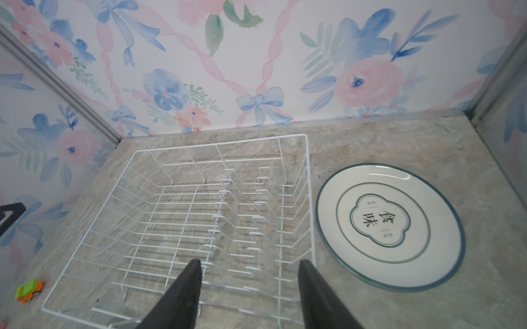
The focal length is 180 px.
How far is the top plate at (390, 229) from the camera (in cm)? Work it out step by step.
Real size ≈ 19.6 cm
Edges: (363, 280), (416, 175)
Size in the image = √((416 − 363)² + (280 − 175)²) = 118 px
Depth = focal length × real size / size in the image = 180 × 19.6 / 118 = 29.9 cm
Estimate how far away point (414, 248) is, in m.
0.279
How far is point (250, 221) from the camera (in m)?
0.413
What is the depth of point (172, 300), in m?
0.067
